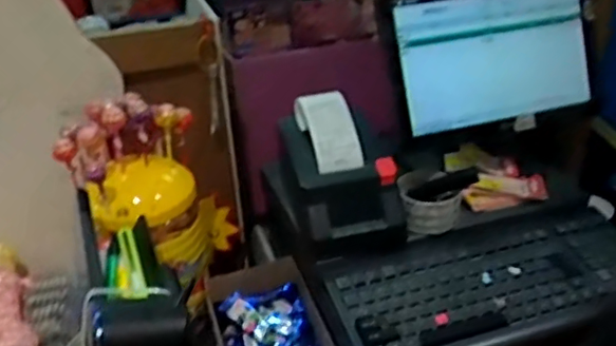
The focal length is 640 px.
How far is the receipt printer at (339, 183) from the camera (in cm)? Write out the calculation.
Edges: (327, 92), (352, 237)
Actual span ≈ 18.7 cm
Span in the image = sqrt((352 - 327)^2 + (237 - 92)^2) = 147 px
Depth = focal length * actual span / span in the image = 640 * 18.7 / 147 = 81.4 cm
